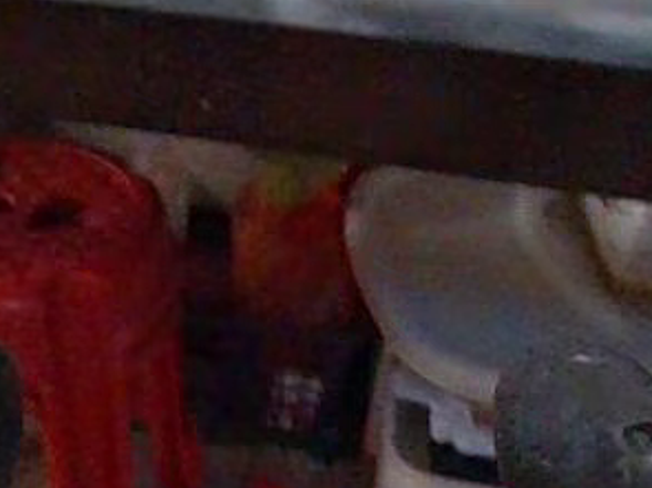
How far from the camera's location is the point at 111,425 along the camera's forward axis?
2.134ft

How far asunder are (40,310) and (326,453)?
57.0cm

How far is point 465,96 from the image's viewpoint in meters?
0.435

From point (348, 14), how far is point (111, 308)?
0.309m

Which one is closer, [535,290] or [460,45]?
[460,45]

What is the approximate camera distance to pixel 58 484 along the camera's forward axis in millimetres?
663

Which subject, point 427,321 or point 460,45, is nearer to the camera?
point 460,45

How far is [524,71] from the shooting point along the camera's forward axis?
422mm

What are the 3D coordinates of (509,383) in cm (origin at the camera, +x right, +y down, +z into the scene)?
(2.0, 1.6, 10.5)

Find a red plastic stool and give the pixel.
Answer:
[12, 341]

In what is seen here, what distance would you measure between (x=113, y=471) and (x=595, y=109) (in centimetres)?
43.5

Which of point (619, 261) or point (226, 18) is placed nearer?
point (226, 18)

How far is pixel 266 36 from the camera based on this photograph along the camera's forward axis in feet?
1.394

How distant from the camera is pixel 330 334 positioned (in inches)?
40.29

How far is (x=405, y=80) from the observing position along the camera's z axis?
1.424 ft

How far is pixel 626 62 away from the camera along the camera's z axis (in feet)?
1.330

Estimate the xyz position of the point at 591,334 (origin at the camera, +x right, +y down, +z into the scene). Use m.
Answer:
(0.256, 0.090, 0.925)

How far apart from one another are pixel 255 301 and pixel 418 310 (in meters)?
0.204
